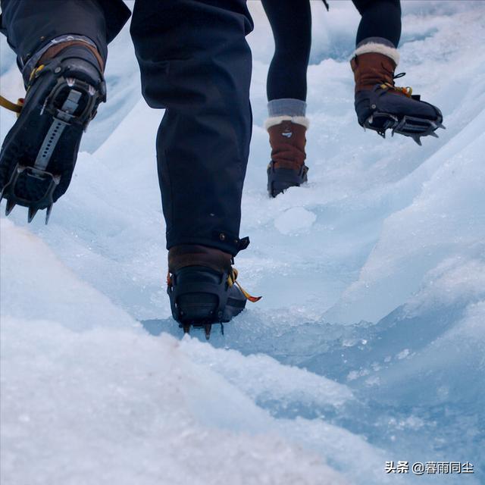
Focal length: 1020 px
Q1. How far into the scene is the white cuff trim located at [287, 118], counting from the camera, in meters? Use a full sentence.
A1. In this image, the depth of the white cuff trim located at [287, 118] is roughly 2.89m.

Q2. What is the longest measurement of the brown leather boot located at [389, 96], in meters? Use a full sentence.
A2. The longest visible dimension of the brown leather boot located at [389, 96] is 0.29m.

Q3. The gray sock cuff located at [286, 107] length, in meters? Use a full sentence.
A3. The actual length of the gray sock cuff located at [286, 107] is close to 0.11m.

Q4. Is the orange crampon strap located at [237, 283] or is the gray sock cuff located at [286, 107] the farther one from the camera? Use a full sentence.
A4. Of the two, the orange crampon strap located at [237, 283] and the gray sock cuff located at [286, 107], the farther is the gray sock cuff.

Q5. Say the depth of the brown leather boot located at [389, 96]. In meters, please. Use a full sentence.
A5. The camera is separated from the brown leather boot located at [389, 96] by 2.58m.

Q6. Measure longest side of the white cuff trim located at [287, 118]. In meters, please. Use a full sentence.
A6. The actual length of the white cuff trim located at [287, 118] is close to 0.13m.

